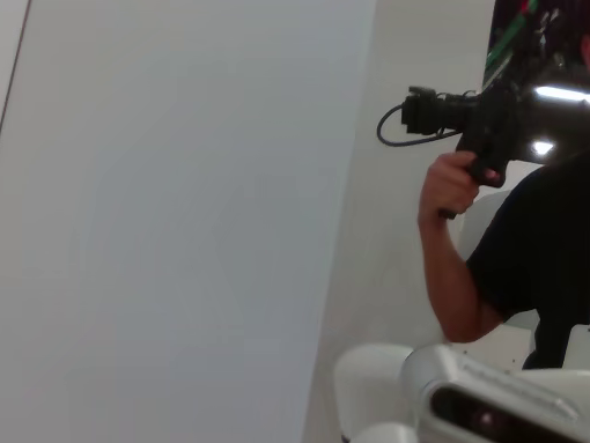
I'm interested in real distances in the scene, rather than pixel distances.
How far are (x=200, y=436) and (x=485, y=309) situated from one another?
1.534ft

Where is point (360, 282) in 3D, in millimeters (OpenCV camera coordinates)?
(124, 117, 1330)

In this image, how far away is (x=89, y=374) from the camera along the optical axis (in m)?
0.758

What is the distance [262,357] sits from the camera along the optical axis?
30.42 inches

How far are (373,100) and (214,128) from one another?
0.654 meters

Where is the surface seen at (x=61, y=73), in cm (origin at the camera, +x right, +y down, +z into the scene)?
(-25.0, -15.9, 77.1)

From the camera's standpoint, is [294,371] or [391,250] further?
[391,250]

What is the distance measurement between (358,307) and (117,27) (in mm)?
731

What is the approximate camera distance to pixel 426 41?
1392mm

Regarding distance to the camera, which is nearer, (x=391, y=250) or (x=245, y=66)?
(x=245, y=66)

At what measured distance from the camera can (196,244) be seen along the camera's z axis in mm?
777

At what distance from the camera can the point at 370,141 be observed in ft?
4.444

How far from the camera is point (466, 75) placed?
1388 mm

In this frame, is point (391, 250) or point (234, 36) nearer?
point (234, 36)

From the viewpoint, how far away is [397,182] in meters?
1.354

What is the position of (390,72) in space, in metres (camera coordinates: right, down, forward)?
(0.187, -0.293, 1.386)

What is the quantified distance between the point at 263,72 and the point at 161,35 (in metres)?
0.117

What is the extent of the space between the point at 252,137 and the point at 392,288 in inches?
24.82

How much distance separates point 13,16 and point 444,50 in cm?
87.5

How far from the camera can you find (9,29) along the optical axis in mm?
753

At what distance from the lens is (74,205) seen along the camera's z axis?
2.522 feet
